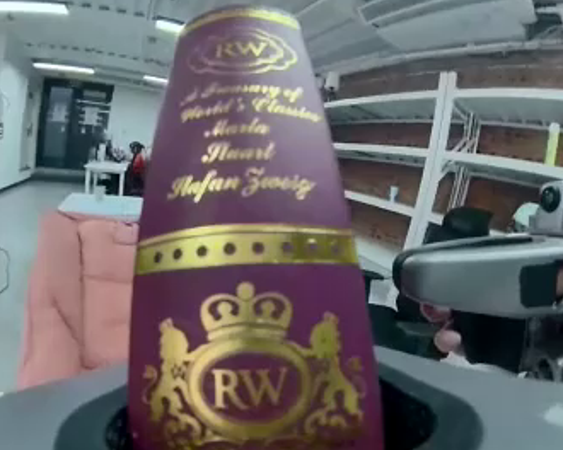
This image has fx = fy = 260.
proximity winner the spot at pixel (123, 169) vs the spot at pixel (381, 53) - The spot at pixel (381, 53)
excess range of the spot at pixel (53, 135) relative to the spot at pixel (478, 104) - 296cm
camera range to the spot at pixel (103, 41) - 315cm
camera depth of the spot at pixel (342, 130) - 298cm
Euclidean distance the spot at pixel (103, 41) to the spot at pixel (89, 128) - 227cm
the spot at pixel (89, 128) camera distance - 472cm
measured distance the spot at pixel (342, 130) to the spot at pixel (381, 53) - 100cm
